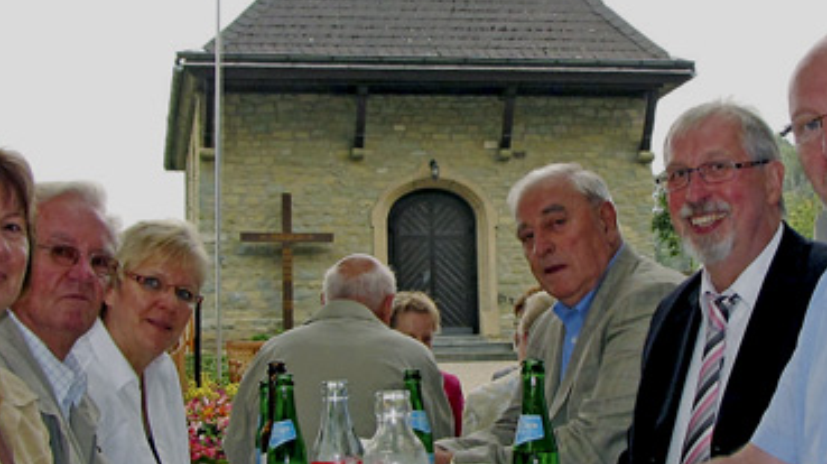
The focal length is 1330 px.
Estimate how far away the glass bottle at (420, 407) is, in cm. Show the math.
Endpoints: (409, 369), (427, 453)
Real size ≈ 26.8 cm
Apparent size = √((427 − 409)² + (453 − 369)²) = 86 px
Depth = focal length × real size ÷ apparent size = 1330 × 26.8 ÷ 86 = 414.5 cm
